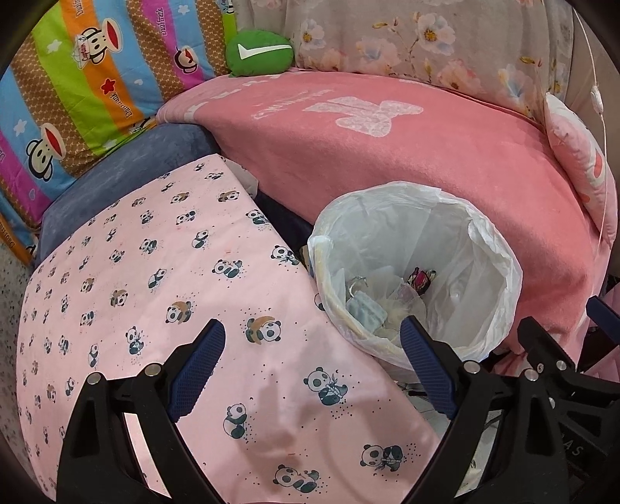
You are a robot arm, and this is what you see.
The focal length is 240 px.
Who is nearer to the camera, the pink blanket bed at <388, 155> or the white plastic bag at <492, 248>? Tell me briefly. -> It's the white plastic bag.
Is the green cushion at <258, 52> more in the foreground than the pink panda-print cloth at <155, 291>? Yes or no? -> No
How far is the grey face mask at <366, 312> from me, looking through this camera in centimeters? Tell me briefly. -> 35.9 cm from the camera.
distance the pink panda-print cloth at <155, 291> and the dark red wrapper at <421, 277>
I need it in centimeters. Tell me briefly. -> It's about 42.5 cm.
Which one is less deep in the scene, the dark red wrapper at <421, 277> or the surface at <230, 370>? Tell me briefly. -> Closer: the surface at <230, 370>
